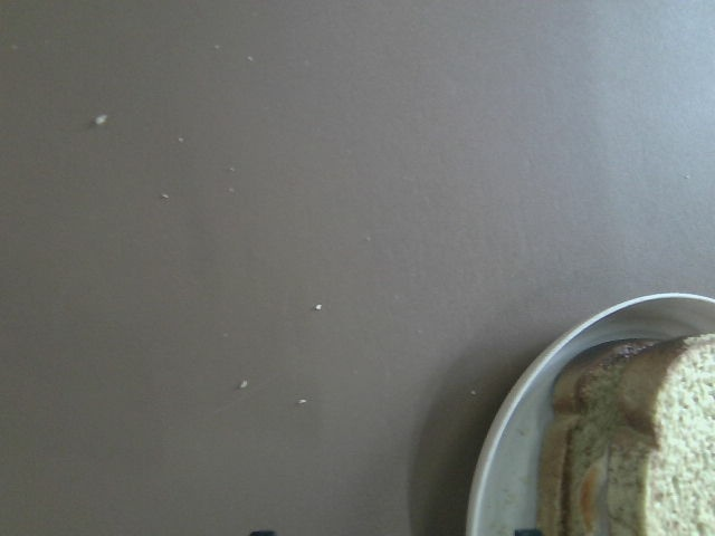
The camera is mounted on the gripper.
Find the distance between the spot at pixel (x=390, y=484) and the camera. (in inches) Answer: It's roughly 8.7 inches from the lens.
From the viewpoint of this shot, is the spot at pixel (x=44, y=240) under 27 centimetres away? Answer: Yes.
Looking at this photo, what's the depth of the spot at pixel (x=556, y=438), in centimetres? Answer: About 22.5 centimetres from the camera.
